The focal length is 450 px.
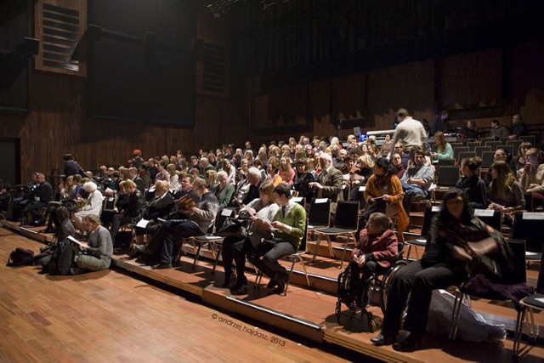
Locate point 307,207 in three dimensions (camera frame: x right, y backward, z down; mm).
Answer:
(449, -5730, 324)

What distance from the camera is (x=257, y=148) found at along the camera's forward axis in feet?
50.2

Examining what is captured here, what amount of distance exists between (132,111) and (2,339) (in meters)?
10.3

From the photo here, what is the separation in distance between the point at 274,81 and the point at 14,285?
11.0 metres

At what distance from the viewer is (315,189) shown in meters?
5.77

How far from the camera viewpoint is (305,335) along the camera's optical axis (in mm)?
3322

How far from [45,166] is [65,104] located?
5.71 ft

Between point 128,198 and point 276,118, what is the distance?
9075 millimetres

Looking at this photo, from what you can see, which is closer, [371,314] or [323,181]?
[371,314]

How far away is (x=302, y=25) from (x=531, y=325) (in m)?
11.6

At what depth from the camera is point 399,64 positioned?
38.1 feet

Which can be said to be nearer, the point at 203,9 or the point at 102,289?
the point at 102,289

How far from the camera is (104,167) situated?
11258 millimetres

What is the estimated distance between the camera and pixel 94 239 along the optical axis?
5.73 meters

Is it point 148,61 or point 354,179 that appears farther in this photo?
point 148,61

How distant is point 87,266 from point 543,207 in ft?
17.5

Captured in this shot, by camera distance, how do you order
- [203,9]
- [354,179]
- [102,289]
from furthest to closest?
[203,9] → [354,179] → [102,289]

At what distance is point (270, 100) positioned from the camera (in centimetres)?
1542

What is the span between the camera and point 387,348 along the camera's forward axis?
2.82 meters

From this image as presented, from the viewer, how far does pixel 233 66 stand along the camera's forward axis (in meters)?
15.8

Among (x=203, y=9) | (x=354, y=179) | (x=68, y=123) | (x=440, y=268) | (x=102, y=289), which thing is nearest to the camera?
(x=440, y=268)

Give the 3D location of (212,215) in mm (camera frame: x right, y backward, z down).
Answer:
(-706, -5383, 406)

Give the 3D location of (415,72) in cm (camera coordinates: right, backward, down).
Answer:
(378, -1190, -287)
